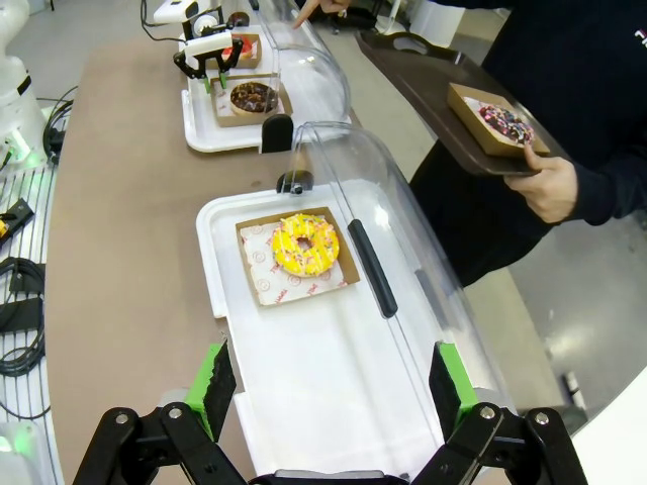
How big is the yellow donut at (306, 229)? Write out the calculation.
Real size ~ 9.2 cm
Opposite edges: (272, 245), (339, 245)
Apparent size = 339 - 272 = 67 px
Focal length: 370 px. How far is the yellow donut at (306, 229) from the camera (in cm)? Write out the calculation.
Depth = focal length * real size / apparent size = 370 * 9.2 / 67 = 50.8 cm
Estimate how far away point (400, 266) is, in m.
0.549
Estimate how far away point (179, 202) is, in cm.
53.8
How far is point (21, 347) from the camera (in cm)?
48.5
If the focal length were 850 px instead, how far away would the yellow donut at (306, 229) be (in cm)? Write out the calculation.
Depth = focal length * real size / apparent size = 850 * 9.2 / 67 = 116.7 cm
